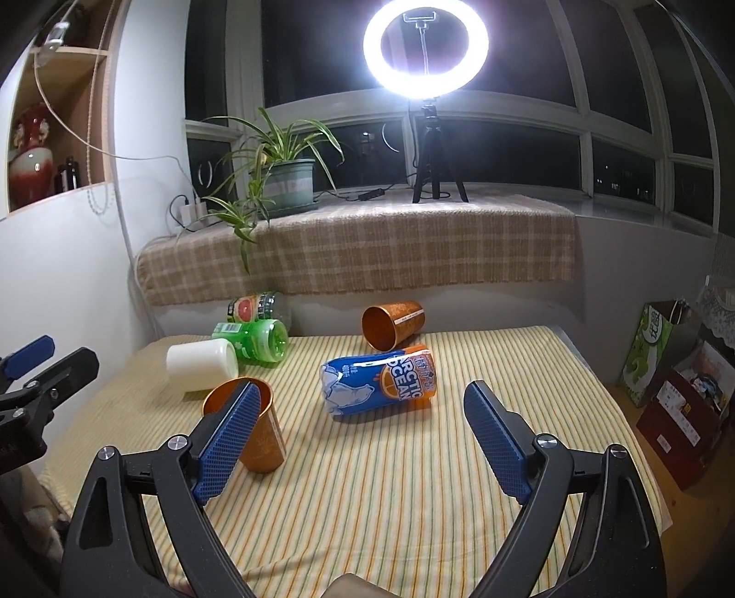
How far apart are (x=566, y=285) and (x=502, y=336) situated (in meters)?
0.186

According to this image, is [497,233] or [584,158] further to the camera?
[584,158]

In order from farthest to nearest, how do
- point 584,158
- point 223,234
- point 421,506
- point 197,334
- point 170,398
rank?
point 584,158
point 197,334
point 223,234
point 170,398
point 421,506

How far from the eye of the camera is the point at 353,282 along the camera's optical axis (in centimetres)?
48.0

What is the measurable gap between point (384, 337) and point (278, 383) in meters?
0.175

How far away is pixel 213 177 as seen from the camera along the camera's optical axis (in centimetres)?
90.2

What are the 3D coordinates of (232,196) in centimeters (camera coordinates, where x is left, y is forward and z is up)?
(57.1, 109.0, 47.9)

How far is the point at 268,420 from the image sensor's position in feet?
0.737

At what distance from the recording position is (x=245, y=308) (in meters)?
0.460

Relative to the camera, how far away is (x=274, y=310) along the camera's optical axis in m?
0.457

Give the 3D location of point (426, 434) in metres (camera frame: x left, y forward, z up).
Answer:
(-0.069, 0.275, -0.139)

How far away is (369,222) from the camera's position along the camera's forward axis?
434 millimetres

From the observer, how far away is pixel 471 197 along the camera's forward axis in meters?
0.545

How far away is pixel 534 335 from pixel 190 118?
1195mm

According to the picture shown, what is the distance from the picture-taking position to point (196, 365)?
0.334m

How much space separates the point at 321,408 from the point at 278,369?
0.114 m

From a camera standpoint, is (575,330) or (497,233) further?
(575,330)
